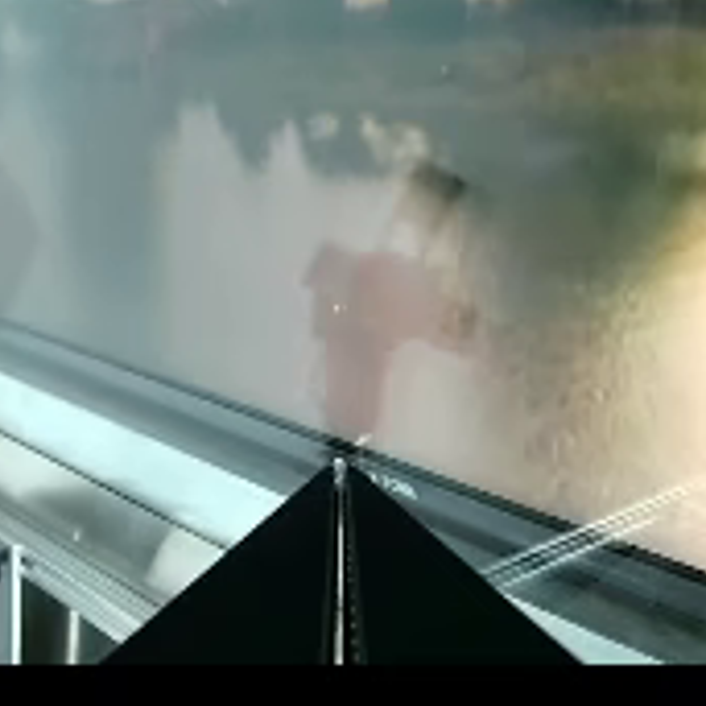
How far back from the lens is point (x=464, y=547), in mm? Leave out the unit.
391
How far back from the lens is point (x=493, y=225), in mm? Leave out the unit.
368
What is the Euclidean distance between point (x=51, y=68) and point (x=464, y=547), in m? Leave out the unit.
0.380
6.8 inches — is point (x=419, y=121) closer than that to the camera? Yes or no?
No.
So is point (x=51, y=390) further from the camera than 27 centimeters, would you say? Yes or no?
Yes.
